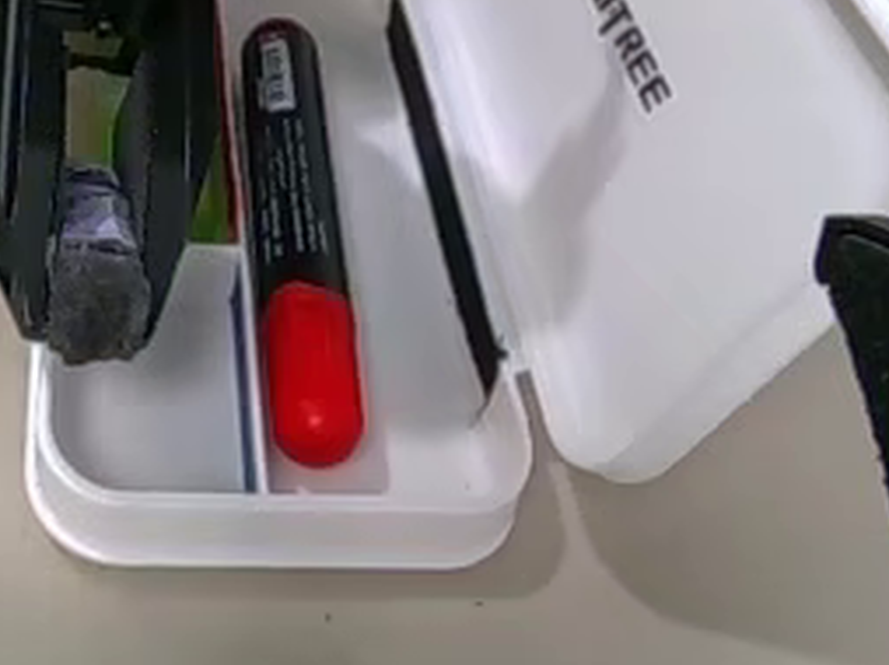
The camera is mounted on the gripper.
the red marker width across = 1.7 cm.
